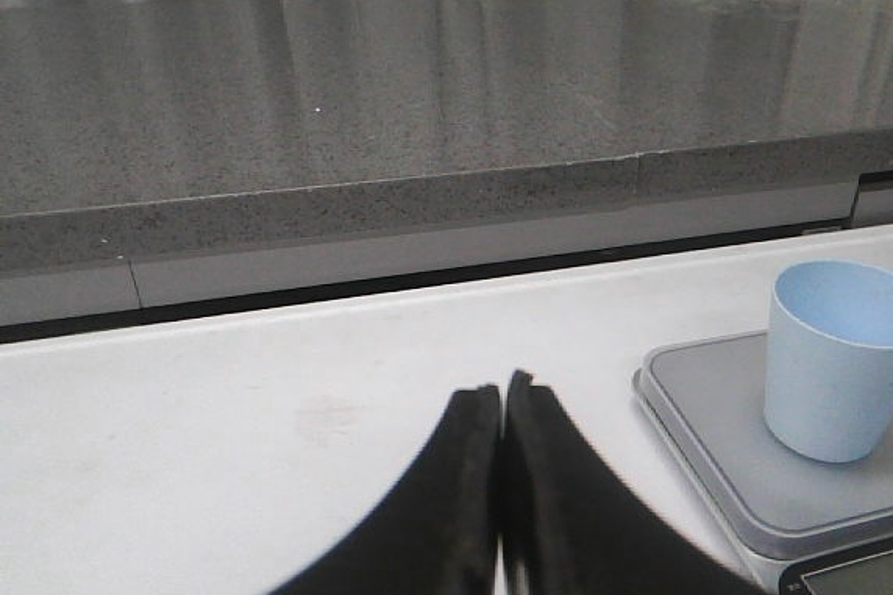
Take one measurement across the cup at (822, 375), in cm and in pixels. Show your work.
True size ~ 10.0 cm
Opposite edges: (788, 445), (876, 267)
Size in pixels = sqrt((876 - 788)**2 + (445 - 267)**2) = 199 px
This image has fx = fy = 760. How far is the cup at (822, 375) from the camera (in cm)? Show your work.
Depth = focal length * true size / size in pixels = 760 * 10.0 / 199 = 38.2 cm
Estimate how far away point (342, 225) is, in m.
0.55
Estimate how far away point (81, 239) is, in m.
0.51
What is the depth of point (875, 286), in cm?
38.9
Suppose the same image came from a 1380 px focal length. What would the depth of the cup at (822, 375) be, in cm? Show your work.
Depth = focal length * true size / size in pixels = 1380 * 10.0 / 199 = 69.3 cm
